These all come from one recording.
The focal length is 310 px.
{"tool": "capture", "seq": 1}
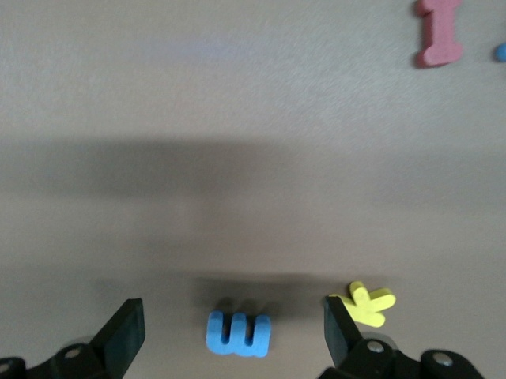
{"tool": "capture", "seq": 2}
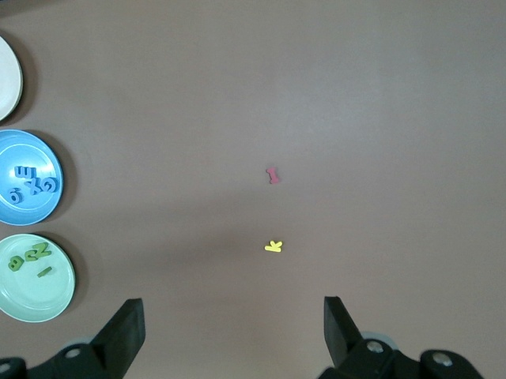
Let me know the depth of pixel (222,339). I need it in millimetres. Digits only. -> 669
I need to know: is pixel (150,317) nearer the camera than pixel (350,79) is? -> no
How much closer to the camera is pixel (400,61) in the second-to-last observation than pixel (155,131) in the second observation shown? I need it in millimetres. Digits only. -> 469
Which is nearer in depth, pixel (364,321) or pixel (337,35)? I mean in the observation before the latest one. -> pixel (337,35)
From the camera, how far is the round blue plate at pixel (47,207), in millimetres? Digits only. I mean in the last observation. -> 637
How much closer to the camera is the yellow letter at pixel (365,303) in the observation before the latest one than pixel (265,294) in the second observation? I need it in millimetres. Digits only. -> 479
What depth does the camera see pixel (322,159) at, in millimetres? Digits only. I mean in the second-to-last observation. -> 160
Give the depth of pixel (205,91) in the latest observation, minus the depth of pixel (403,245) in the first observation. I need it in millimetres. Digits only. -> 432
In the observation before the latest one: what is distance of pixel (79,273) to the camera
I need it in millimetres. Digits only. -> 176
